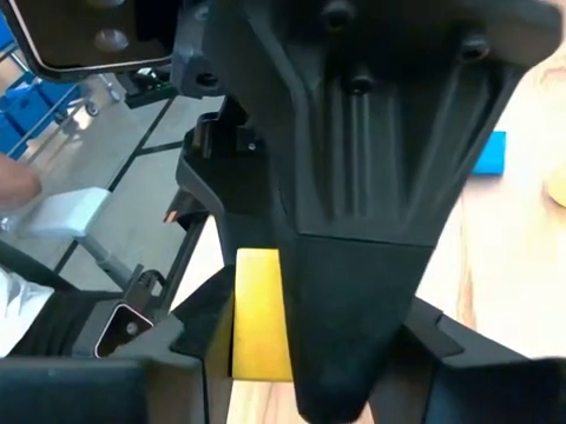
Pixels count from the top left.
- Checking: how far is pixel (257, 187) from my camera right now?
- 13.3 centimeters from the camera.
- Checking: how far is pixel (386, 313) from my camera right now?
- 7.1 centimeters from the camera.
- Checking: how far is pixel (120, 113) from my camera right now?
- 294.3 centimeters from the camera.
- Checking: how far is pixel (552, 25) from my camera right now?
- 6.4 centimeters from the camera.
